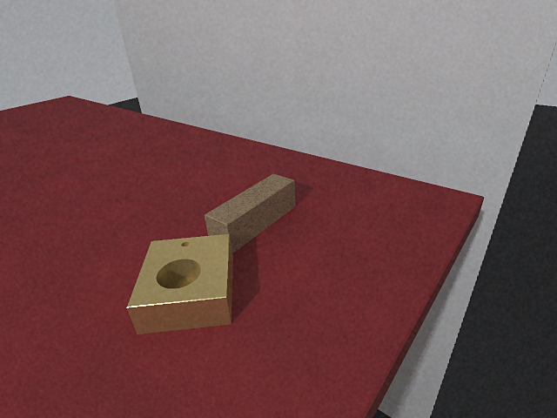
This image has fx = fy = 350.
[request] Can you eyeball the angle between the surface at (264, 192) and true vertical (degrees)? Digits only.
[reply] 89
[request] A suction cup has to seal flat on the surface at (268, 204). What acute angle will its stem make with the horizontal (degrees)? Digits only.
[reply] 1
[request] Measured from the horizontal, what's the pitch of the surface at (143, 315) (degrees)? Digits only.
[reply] 90
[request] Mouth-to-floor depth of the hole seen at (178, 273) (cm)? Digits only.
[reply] 2
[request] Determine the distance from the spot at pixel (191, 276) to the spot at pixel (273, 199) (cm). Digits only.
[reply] 12
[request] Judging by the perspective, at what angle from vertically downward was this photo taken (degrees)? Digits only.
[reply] 59
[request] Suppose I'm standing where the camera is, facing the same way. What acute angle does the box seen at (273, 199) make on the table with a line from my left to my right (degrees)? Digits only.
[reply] 52
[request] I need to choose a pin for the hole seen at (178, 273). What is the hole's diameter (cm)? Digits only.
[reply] 3
